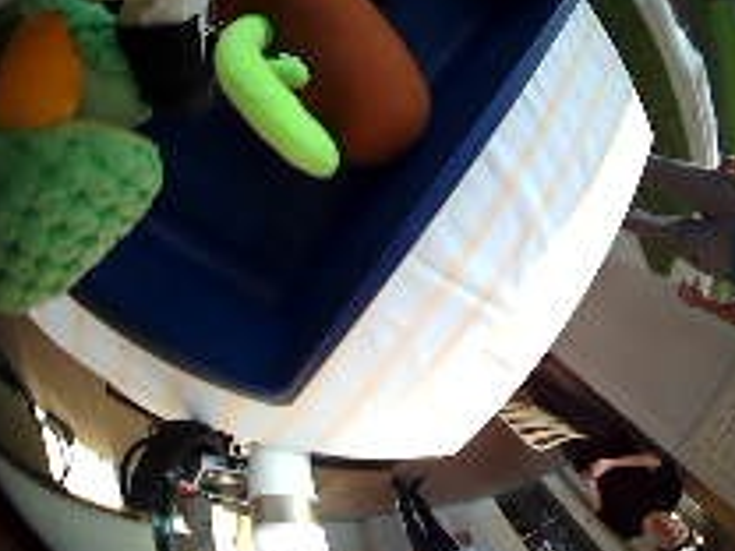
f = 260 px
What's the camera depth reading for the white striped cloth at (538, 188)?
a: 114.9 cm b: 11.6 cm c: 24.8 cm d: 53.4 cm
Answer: c
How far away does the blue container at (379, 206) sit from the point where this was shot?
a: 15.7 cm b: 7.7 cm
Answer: a
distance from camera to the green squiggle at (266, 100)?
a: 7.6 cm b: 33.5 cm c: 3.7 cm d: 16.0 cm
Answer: a
